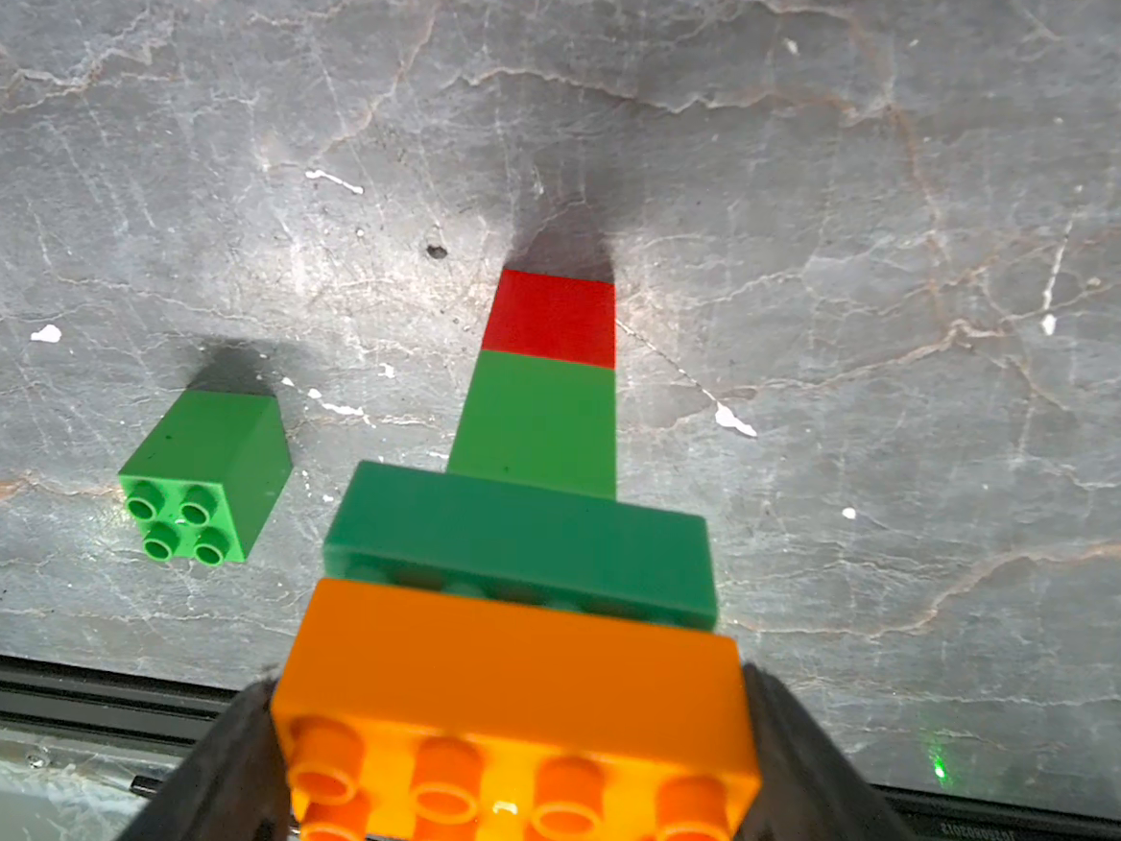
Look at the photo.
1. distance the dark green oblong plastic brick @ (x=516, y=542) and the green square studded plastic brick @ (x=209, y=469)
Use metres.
Roughly 0.120 m in a straight line.
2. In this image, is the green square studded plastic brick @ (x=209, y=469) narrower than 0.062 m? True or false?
True.
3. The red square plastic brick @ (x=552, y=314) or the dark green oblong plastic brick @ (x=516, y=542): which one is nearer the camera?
the dark green oblong plastic brick
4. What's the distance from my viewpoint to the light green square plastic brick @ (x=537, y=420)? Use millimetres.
The depth is 136 mm.
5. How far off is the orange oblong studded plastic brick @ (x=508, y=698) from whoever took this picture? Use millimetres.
Roughly 86 mm from the viewpoint.
